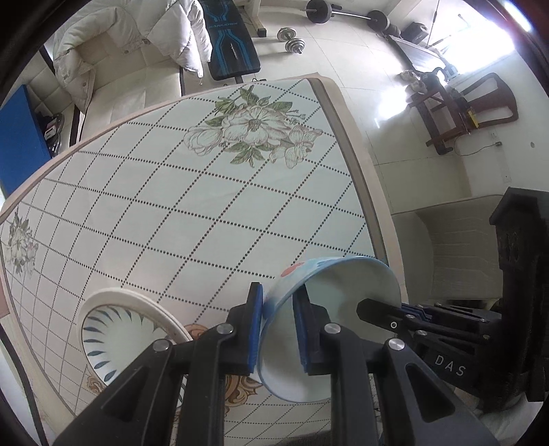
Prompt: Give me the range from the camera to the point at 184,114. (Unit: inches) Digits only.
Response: 9.6

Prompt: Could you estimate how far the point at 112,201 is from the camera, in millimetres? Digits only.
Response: 223

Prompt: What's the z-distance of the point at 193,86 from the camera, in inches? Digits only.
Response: 35.7

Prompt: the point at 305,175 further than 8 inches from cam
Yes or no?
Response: yes

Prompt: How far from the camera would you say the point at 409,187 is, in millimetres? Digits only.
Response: 1164

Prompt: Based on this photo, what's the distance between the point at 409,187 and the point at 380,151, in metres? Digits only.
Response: 0.312

